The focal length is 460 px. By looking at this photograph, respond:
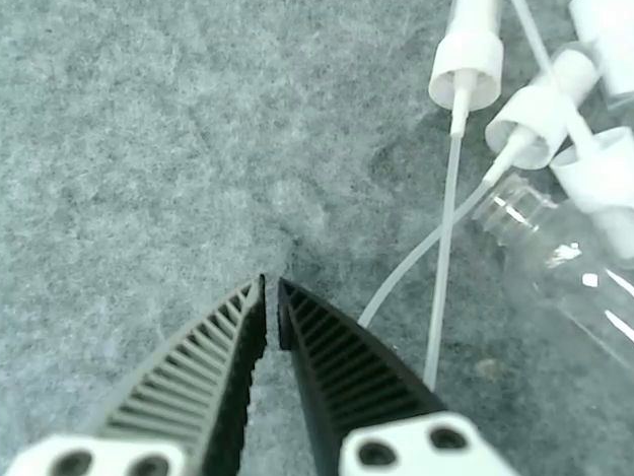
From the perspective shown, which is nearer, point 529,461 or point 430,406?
point 430,406

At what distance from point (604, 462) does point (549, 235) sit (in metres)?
0.068

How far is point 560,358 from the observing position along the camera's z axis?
0.138 metres

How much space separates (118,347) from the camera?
0.464 feet

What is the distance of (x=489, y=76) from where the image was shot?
13.8 cm

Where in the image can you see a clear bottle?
(563, 273)

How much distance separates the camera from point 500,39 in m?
0.159

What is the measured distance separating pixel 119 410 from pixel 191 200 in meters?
0.078

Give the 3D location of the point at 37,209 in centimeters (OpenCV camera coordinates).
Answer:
(-9.2, -0.9, 15.1)

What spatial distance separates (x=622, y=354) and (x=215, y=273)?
126 mm

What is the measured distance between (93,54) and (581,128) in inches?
6.29

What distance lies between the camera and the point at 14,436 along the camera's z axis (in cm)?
13.7

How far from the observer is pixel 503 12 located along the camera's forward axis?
16.1 centimetres

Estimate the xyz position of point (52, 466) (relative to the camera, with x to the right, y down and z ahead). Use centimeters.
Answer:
(-4.1, 3.5, 7.0)

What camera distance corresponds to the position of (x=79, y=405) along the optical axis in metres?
0.138

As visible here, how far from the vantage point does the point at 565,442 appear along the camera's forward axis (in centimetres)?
13.3

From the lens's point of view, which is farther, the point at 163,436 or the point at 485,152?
the point at 485,152
